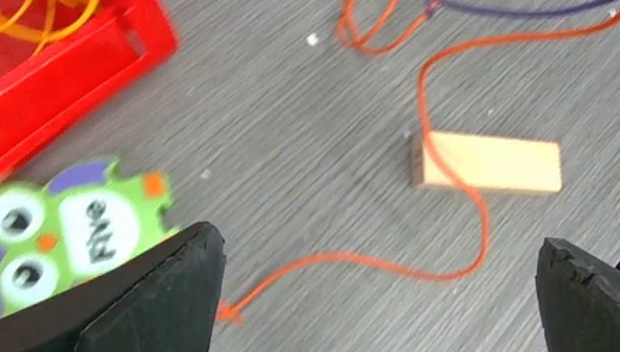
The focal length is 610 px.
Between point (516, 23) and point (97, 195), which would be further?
point (516, 23)

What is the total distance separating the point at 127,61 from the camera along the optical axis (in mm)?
231

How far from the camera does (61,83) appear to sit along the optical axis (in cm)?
21.8

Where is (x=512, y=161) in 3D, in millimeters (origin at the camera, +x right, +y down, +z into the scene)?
(98, -7, 285)

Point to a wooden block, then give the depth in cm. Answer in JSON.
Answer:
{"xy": [492, 162], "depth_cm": 28.2}

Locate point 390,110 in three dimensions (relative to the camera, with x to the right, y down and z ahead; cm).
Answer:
(3.9, -3.2, 29.0)

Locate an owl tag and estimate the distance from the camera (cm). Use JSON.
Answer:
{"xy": [69, 231], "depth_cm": 23.0}

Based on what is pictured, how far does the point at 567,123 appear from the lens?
1.033 ft

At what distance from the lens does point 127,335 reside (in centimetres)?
9.9

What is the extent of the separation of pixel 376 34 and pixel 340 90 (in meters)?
0.036

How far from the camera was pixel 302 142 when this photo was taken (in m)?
0.277

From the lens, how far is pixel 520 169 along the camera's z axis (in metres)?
0.285

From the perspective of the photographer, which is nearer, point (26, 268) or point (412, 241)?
point (26, 268)

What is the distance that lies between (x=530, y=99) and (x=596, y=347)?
23.3 cm

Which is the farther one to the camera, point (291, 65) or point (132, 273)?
point (291, 65)

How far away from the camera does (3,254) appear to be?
22.4cm

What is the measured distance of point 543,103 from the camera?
0.313 metres

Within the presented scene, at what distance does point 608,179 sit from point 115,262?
24.9cm

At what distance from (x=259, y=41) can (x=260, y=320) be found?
123 mm

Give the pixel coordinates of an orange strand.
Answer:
[411,272]
